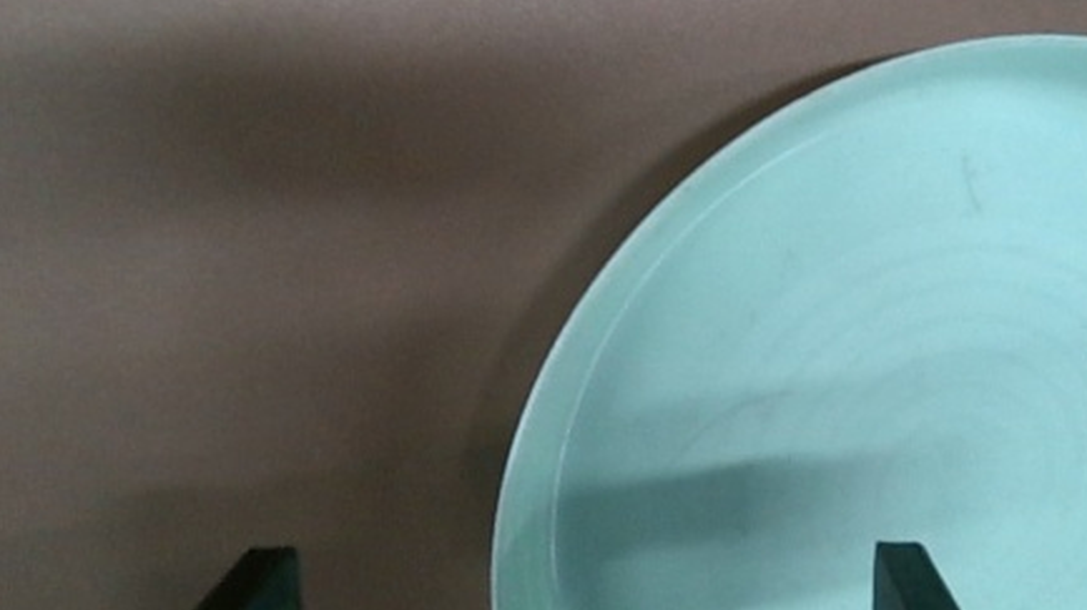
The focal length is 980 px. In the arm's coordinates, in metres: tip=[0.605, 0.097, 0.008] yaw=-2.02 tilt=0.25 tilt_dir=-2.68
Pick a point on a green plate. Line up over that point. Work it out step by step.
Green plate: at (1033, 307)
Going straight down, the gripper lands at: (576, 525)
Gap right in the picture ≈ 0.091 m
Gap up in the picture ≈ 0.032 m
Picture right, in the arm's axes = (cos(yaw), sin(yaw)) = (cos(-2.02), sin(-2.02)) = (-0.434, -0.901)
Picture up, in the arm's axes = (-sin(yaw), cos(yaw)) = (0.901, -0.434)
Move = gap right · picture right + gap up · picture up = 0.091 · (-0.434, -0.901) + 0.032 · (0.901, -0.434) = (-0.011, -0.096) m
Goal = tip + move = (0.605, 0.097) + (-0.011, -0.096) = (0.594, 0.001) m
Distance to move = √((-0.011)² + (-0.096)²) = 0.097 m
Lined up before the move (within 0.02 m)? 0.097 ≥ 0.02, so no
